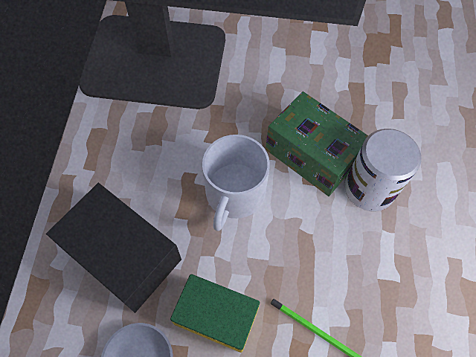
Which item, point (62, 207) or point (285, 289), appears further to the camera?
point (62, 207)

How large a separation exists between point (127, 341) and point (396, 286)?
35.5 centimetres

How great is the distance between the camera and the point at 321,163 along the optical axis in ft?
2.045

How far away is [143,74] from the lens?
0.756 metres

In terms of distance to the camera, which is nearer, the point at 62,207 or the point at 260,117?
the point at 62,207

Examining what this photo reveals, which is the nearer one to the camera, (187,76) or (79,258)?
(79,258)

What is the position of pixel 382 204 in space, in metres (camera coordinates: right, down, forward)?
(0.197, 0.035, 0.640)

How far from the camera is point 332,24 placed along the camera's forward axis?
2.688ft

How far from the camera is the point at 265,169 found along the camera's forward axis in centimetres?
63.7

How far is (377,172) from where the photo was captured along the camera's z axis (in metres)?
0.573

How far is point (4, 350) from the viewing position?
58.2cm

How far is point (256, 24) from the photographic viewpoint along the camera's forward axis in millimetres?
819

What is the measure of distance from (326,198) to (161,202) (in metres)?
0.236

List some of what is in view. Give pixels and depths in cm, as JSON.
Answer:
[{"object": "monitor", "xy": [184, 53], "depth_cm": 77.6}, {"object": "sponge", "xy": [215, 312], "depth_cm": 57.0}]

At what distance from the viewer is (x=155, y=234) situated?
1.904 ft

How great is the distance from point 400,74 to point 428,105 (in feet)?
0.232

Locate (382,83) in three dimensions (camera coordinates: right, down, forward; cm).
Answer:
(23.6, -15.5, 76.5)

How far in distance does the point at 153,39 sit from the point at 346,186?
0.376 m
